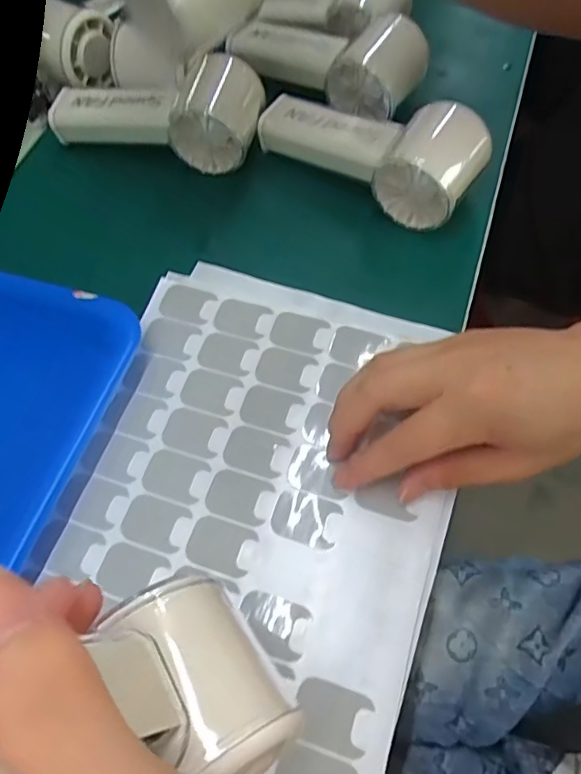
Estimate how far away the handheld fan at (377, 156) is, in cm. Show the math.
Edge pixels: (277, 98), (462, 198)
Actual span ≈ 14.0 cm
Span in pixels = sqrt((462 - 277)^2 + (198 - 98)^2) = 210 px
Focal length ≈ 560 px
Depth = focal length * actual span / span in pixels = 560 * 14.0 / 210 = 37.3 cm
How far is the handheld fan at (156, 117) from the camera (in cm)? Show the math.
Edge pixels: (62, 89), (257, 129)
Actual span ≈ 14.2 cm
Span in pixels = sqrt((257 - 62)^2 + (129 - 89)^2) = 199 px
Depth = focal length * actual span / span in pixels = 560 * 14.2 / 199 = 40.0 cm
